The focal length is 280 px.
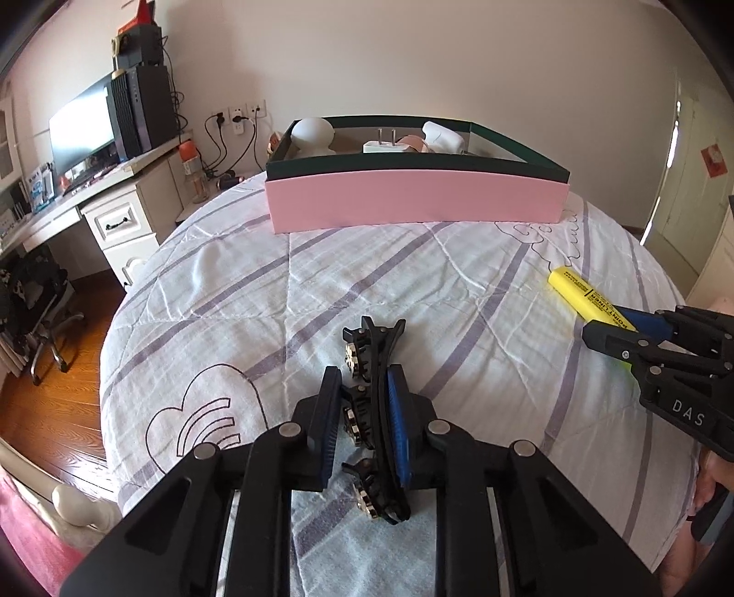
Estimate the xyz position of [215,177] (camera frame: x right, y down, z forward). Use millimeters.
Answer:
(-672, -575, 1096)

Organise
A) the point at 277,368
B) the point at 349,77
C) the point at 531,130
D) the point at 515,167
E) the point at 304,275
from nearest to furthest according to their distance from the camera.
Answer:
the point at 277,368
the point at 304,275
the point at 515,167
the point at 349,77
the point at 531,130

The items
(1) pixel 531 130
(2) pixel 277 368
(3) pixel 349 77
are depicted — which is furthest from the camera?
(1) pixel 531 130

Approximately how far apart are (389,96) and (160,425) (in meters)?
1.377

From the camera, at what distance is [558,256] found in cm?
19.0

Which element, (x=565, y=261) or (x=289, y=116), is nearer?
(x=565, y=261)

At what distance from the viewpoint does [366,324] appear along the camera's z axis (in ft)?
0.441

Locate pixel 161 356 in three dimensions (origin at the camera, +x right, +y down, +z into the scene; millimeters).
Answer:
(-109, 30, 125)

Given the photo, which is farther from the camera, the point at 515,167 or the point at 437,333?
the point at 515,167

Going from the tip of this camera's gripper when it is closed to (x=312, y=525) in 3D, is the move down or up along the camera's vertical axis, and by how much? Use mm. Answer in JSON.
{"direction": "down", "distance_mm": 43}

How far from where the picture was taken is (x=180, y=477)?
51mm

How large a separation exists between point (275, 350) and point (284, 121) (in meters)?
1.265

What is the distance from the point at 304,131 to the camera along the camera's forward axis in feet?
0.850

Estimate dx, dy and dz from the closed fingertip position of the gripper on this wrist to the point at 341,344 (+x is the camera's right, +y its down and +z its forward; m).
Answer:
(-0.009, -0.014, 0.004)

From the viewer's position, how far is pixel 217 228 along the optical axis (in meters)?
0.222

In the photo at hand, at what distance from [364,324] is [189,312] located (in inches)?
4.22

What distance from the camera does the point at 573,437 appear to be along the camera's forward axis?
0.292 ft

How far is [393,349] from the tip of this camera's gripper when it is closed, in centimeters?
2.0

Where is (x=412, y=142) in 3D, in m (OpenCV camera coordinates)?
(0.054, -0.166, 0.256)

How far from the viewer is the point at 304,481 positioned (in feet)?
0.207

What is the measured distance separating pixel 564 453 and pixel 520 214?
21.3 centimetres

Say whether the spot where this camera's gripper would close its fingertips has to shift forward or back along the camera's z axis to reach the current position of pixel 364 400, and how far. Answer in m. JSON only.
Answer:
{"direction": "back", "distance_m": 0.023}

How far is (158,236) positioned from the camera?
0.775 metres

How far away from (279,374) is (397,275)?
0.300 ft

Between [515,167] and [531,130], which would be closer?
[515,167]

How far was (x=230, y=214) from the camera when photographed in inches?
9.51

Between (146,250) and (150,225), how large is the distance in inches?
4.21
